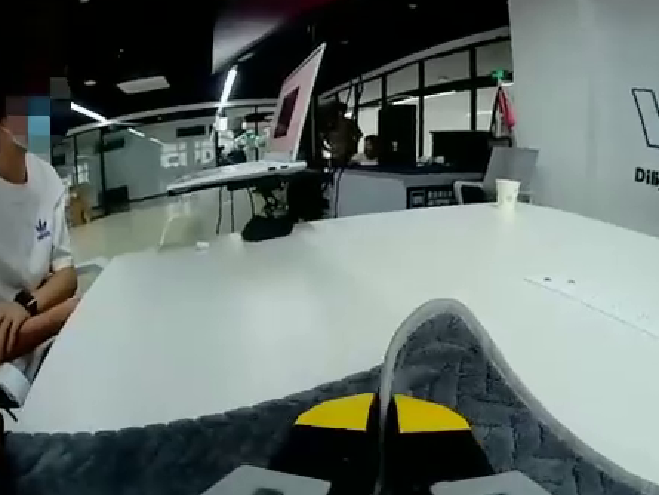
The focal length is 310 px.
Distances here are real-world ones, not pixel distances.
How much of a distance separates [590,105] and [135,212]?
6.679 metres

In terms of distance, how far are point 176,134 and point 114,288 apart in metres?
5.908

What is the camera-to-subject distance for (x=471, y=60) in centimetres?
320.3

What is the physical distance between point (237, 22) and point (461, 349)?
0.879 metres

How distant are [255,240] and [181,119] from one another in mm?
5875

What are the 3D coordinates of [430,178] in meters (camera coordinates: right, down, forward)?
(0.769, -0.539, 2.296)

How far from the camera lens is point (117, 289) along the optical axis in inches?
14.75

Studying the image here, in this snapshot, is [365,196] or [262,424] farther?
[365,196]

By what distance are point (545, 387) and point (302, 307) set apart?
0.777ft

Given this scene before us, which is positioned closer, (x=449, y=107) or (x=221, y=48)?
(x=221, y=48)

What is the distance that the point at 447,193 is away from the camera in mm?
2358

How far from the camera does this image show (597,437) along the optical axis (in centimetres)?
10.8

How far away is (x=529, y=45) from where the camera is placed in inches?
73.83

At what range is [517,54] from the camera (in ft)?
6.601

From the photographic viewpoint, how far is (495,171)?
2.232 m

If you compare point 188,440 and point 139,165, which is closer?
point 188,440

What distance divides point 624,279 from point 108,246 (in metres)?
4.857

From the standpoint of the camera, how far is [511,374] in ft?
0.606

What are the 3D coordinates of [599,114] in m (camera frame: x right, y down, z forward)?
(2.023, -1.068, 1.580)

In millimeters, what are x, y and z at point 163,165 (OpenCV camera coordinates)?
(-3176, -1536, 5196)

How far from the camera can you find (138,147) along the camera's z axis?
495.3cm

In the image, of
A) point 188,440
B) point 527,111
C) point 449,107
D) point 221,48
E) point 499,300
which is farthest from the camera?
point 449,107

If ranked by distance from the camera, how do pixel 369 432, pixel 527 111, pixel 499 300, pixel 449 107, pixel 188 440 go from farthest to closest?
pixel 449 107
pixel 527 111
pixel 499 300
pixel 188 440
pixel 369 432
